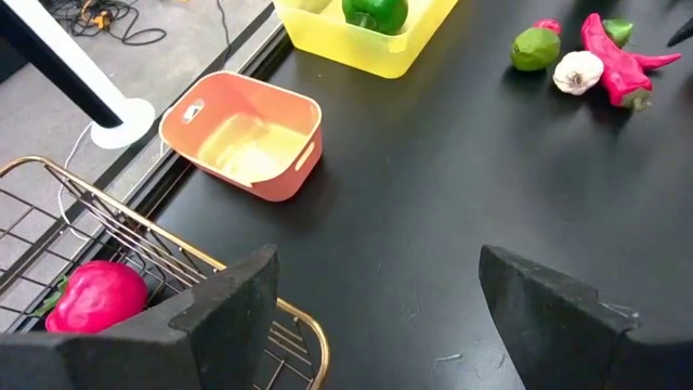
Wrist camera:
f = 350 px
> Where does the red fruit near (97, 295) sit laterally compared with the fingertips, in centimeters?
left 20.6 centimeters
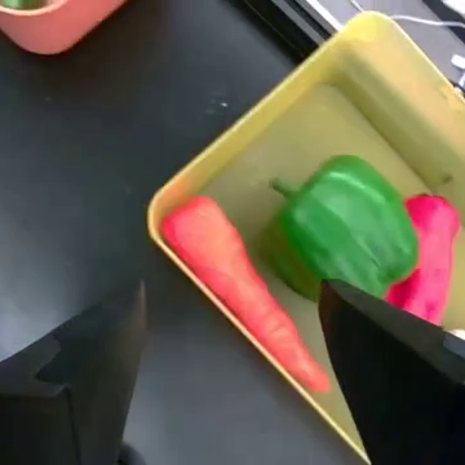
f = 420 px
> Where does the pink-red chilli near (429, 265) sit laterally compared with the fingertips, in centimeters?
right 12.8 centimeters
